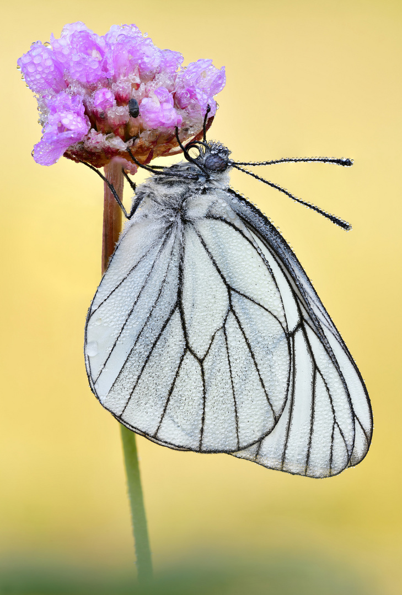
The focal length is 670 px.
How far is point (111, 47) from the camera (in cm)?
6.8
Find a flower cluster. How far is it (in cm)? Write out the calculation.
Location: (116, 95)
Opposite edges: (30, 88), (215, 102)
Size in pixels = sqrt((215 - 30)^2 + (102 - 88)^2) = 186 px
Actual size: about 1.9 cm
Distance from the camera = focal length * actual size / size in pixels = 670 * 1.9 / 186 = 6.8 cm
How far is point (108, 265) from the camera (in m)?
0.071
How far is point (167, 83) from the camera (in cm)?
7.0
